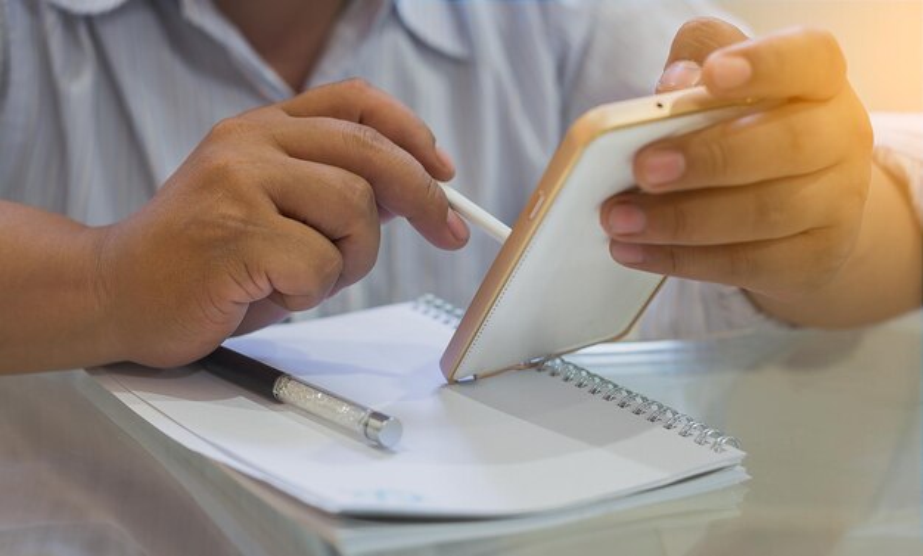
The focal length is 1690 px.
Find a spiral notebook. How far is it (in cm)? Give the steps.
Pixel: (441, 422)
Edges: (92, 373), (742, 457)
Span in the image = √((742 - 92)² + (457 - 373)²) = 655 px
Real span ≈ 21.5 cm
Distance from the camera = focal length × real span / span in the image = 1690 × 21.5 / 655 = 55.5 cm
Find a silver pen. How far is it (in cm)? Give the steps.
Pixel: (304, 397)
Edges: (207, 356), (400, 437)
Span in the image = √((400 - 207)² + (437 - 356)²) = 209 px
Real span ≈ 7.0 cm
Distance from the camera = focal length × real span / span in the image = 1690 × 7.0 / 209 = 56.6 cm
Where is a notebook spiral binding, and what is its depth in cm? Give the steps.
Pixel: (600, 385)
Edges: (415, 303), (739, 447)
Span in the image = √((739 - 415)² + (447 - 303)²) = 355 px
Real span ≈ 12.3 cm
Distance from the camera = focal length × real span / span in the image = 1690 × 12.3 / 355 = 58.6 cm
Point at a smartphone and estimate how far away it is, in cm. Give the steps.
Pixel: (574, 244)
Edges: (485, 373), (683, 90)
Span in the image = √((683 - 485)² + (373 - 90)²) = 345 px
Real span ≈ 11.5 cm
Distance from the camera = focal length × real span / span in the image = 1690 × 11.5 / 345 = 56.3 cm
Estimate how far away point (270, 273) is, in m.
0.580
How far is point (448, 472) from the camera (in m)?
0.518
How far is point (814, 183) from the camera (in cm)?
56.9
